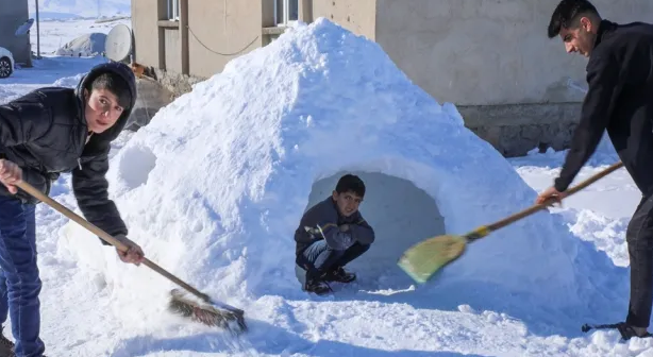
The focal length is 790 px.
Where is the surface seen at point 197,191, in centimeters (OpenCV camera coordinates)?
(-73, 7, 448)

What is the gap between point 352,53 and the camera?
503 cm

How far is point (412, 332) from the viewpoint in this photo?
3824 millimetres

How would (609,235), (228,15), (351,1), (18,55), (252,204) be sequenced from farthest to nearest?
1. (18,55)
2. (228,15)
3. (351,1)
4. (609,235)
5. (252,204)

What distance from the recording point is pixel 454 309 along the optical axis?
4.20 m

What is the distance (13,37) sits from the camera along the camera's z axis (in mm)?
24459

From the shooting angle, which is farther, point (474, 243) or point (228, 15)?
point (228, 15)

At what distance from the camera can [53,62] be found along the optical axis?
26.1 metres

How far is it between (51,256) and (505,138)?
19.6ft

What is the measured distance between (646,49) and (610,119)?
355 millimetres

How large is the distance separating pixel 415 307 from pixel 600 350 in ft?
3.04

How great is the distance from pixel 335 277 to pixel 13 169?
2572mm

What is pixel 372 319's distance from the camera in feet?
12.9

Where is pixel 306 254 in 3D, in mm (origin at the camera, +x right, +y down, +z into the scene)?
(-123, 476, 4986)

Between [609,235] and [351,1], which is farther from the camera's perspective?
[351,1]

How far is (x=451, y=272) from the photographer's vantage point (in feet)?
14.8

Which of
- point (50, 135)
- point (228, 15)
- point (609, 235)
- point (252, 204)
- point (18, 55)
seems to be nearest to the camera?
point (50, 135)

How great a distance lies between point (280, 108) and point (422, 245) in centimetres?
123

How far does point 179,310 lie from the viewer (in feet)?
12.9

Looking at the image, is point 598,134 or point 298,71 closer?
point 598,134

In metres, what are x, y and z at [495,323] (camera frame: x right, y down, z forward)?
(0.85, 0.73, 4.03)

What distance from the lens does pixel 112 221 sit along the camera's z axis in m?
3.77

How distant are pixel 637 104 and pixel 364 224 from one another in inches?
74.8
